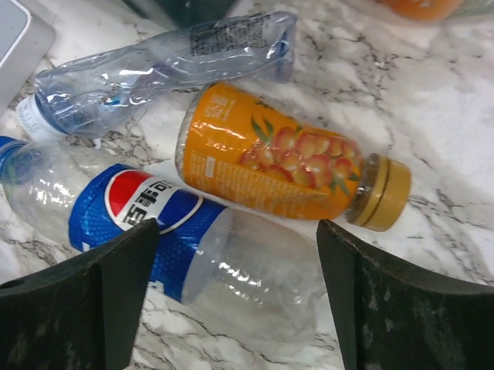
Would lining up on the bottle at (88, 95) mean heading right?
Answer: No.
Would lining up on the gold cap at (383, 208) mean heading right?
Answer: Yes.
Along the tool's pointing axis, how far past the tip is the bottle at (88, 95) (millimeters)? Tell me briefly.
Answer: The approach-axis offset between the TCP and the bottle at (88, 95) is 72 mm.
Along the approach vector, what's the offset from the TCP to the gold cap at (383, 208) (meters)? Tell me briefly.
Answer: The approach depth from the fingertips to the gold cap at (383, 208) is about 0.006 m.
